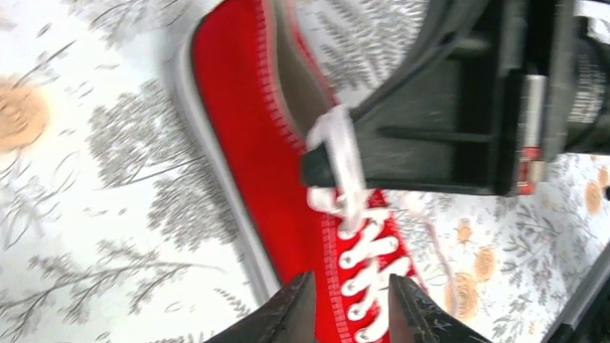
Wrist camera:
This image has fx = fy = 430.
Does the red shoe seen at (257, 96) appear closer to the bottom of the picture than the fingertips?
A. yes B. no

B

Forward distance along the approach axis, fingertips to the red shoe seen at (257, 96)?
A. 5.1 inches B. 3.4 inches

B

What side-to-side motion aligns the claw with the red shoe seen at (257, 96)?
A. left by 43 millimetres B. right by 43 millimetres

A

